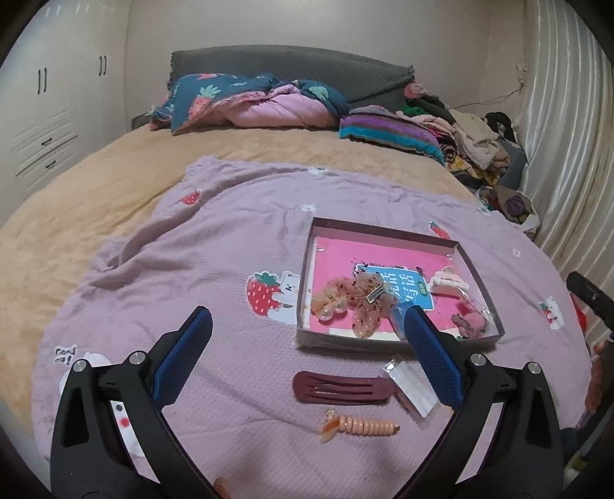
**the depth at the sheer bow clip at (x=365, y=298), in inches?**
11.3 in

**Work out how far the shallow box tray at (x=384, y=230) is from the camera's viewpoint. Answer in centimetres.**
41.3 cm

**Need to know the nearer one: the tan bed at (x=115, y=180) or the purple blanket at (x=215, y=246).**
The purple blanket

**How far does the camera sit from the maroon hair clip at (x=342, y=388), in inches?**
8.2 in

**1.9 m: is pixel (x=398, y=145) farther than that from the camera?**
Nope

